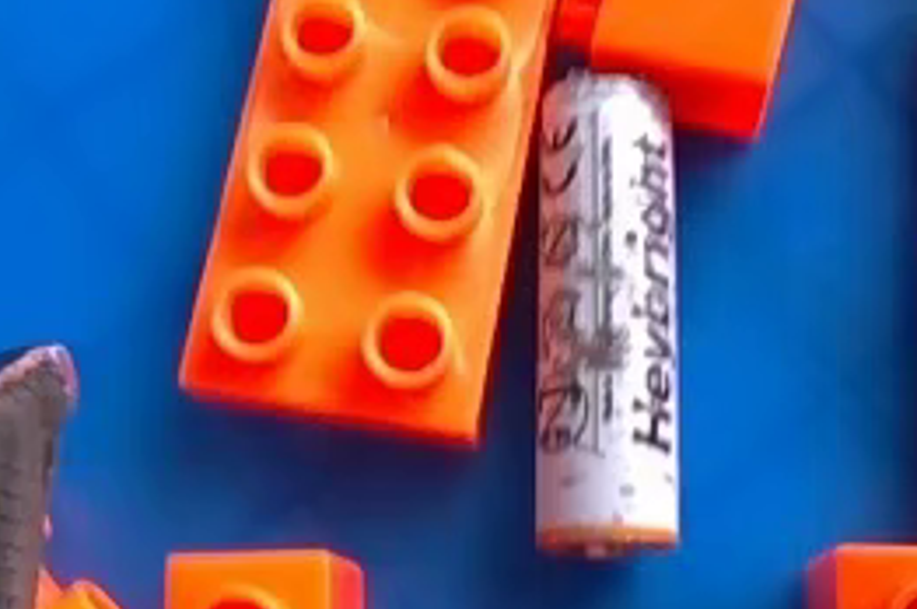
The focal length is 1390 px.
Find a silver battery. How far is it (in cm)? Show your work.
Location: (603, 124)
Endpoints: (607, 75), (607, 554)
Size in the image = 554 - 75 = 479 px
Real size ~ 4.8 cm
Distance from the camera = focal length * real size / size in the image = 1390 * 4.8 / 479 = 13.9 cm
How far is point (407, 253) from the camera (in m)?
0.136
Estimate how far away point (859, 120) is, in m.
0.144
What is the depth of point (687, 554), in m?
0.134
